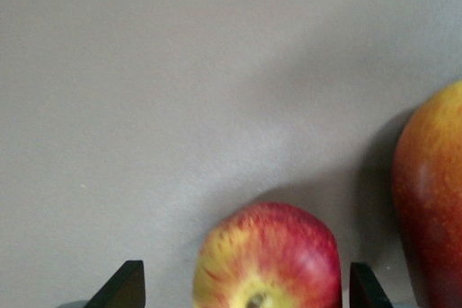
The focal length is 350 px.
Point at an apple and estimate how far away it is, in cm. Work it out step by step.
Pixel: (267, 293)
Edge pixels: (193, 281), (340, 281)
Apparent size = 340 - 193 = 147 px
Physical size ≈ 6.1 cm
Depth = focal length * physical size / apparent size = 350 * 6.1 / 147 = 14.5 cm
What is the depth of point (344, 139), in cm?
19.0
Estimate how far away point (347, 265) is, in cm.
19.2
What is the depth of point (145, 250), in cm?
21.0
